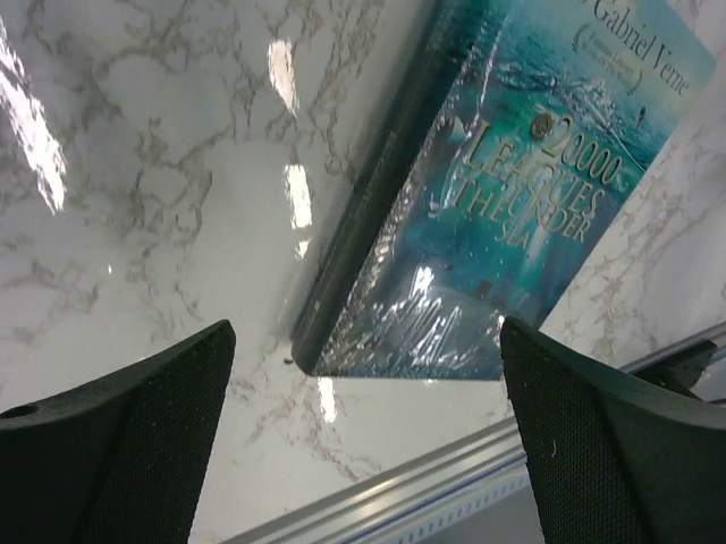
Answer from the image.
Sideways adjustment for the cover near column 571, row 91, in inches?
Roughly 3.5 inches right.
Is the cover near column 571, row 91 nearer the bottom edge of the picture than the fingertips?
No.
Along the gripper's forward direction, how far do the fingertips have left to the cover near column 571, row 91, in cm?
Roughly 10.3 centimetres.
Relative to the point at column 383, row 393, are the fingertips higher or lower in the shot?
In the shot, the fingertips appear higher than the point at column 383, row 393.
